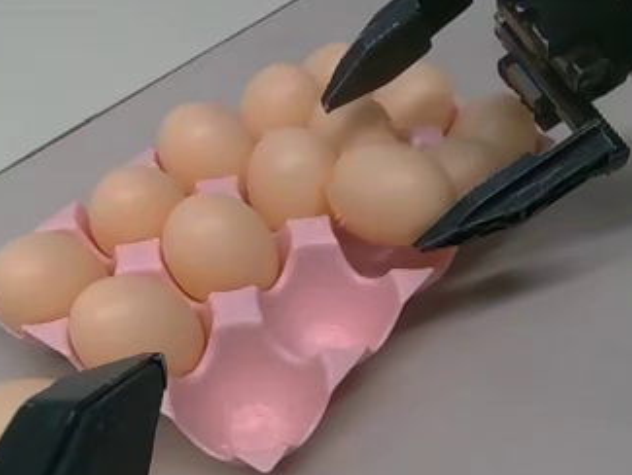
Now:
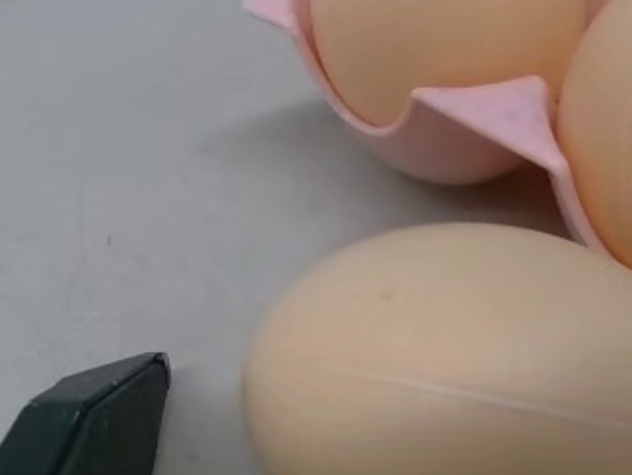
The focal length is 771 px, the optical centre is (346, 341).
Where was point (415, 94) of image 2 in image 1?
[22, 327]
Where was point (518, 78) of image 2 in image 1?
[59, 319]
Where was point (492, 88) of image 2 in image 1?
[50, 323]
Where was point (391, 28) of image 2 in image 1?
[11, 304]
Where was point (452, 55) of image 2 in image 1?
[35, 312]
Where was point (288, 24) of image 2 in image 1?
out of view
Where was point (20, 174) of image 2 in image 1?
out of view
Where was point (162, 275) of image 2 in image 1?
out of view
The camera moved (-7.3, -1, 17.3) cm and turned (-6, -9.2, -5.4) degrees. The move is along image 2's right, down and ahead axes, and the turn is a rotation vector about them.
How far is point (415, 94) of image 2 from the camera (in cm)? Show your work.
Same point in image 1: (22, 327)
Lens distortion: small
Corrected for the turn = (22, 327) rotated by (6, 9.2, 5.4) degrees = (164, 225)
Shift in x = 164 − 415 = -251 px
Pixels from centre = 164 − 346 = -182 px
Depth = (focal length × move right − pixels from centre × move ahead) / shift = (771 × (-7.3) − (-182) × 17.3) / (-251) = (-5628.3 − (-3148.6)) / (-251) = -2479.7 / (-251) = 9.9 cm
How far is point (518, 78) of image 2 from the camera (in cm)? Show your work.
Same point in image 1: (59, 319)
Lens distortion: small
Corrected for the turn = (59, 319) rotated by (6, 9.2, 5.4) degrees = (198, 220)
Shift in x = 198 − 518 = -320 px
Pixels from centre = 198 − 346 = -148 px
Depth = (focal length × move right − pixels from centre × move ahead) / shift = (771 × (-7.3) − (-148) × 17.3) / (-320) = (-5628.3 − (-2560.4)) / (-320) = -3067.9 / (-320) = 9.6 cm
